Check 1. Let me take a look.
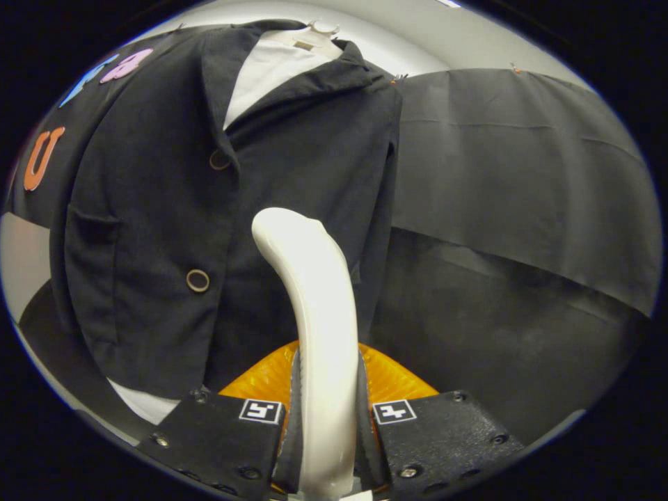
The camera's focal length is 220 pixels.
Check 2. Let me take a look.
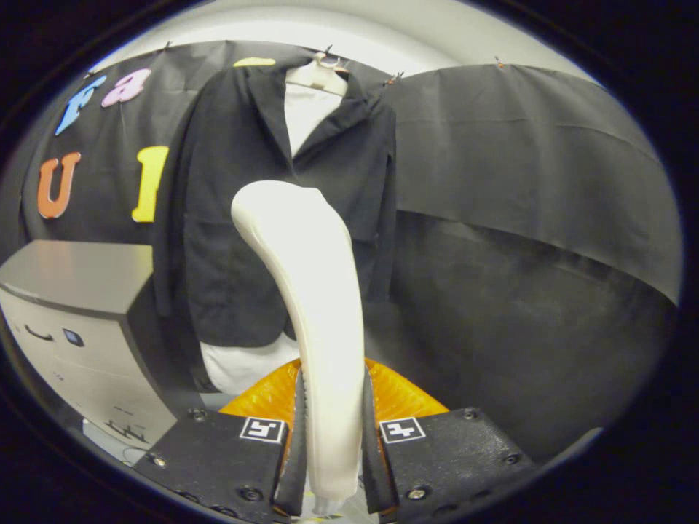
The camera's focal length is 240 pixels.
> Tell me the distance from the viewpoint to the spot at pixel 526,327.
Close to 36.7 cm.
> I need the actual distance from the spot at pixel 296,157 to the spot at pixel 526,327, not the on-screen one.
My estimate is 53.3 cm.
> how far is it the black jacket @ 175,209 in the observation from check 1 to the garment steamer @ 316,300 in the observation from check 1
Roughly 14.4 cm in a straight line.
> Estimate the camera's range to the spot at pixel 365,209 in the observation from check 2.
The camera is 27.8 cm from the spot at pixel 365,209 in the observation from check 2.
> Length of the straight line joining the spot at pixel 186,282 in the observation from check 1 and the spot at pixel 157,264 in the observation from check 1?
Close to 3.3 cm.
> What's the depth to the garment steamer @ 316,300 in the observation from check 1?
Looks like 11.9 cm.
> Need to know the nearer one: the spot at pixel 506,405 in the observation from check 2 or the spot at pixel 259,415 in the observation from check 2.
That's the spot at pixel 259,415 in the observation from check 2.
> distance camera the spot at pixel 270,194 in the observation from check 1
It's 19.3 cm away.
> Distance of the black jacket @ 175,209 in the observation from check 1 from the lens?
Maybe 14.7 cm.
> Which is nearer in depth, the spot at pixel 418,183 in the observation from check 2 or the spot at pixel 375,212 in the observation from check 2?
Looks like the spot at pixel 375,212 in the observation from check 2.
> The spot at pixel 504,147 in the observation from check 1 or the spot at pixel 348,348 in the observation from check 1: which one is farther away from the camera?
I'd go with the spot at pixel 504,147 in the observation from check 1.
